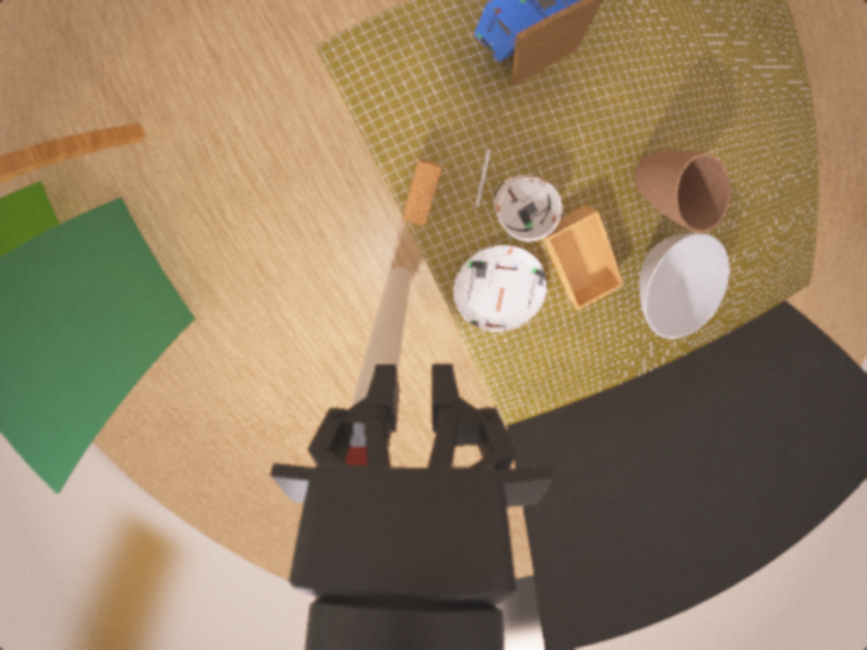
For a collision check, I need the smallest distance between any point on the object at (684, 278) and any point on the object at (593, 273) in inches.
approx. 1.1 inches
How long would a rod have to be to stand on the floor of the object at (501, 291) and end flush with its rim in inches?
approx. 0.5 inches
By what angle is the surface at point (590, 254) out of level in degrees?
approx. 0 deg
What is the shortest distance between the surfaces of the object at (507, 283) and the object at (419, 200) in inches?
approx. 3.1 inches
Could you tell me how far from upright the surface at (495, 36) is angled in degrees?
approx. 0 deg
